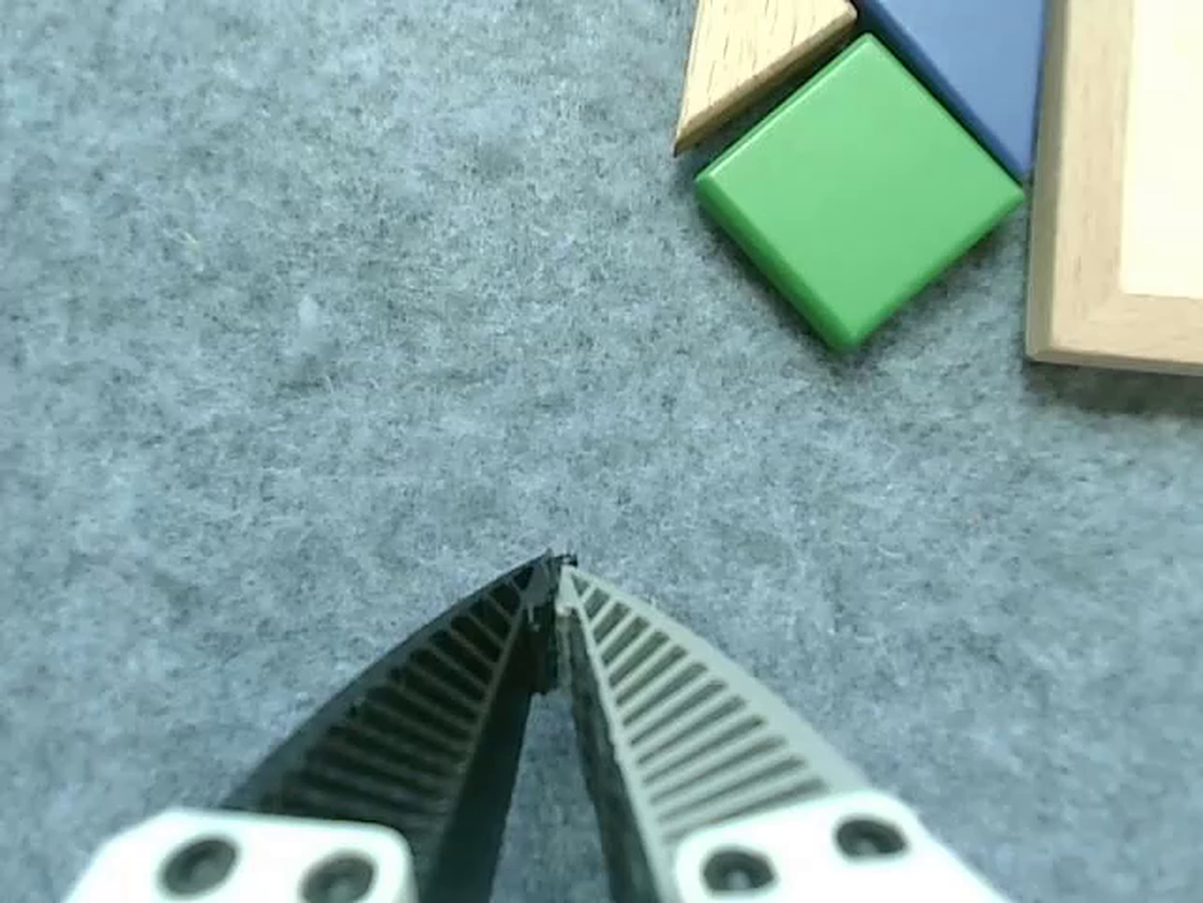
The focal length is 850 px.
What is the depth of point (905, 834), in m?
0.071
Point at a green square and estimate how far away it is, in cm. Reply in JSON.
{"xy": [858, 189], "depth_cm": 12.7}
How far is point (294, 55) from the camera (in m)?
0.143
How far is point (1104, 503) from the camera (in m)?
0.130
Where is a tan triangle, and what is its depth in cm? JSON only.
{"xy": [749, 42], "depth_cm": 13.0}
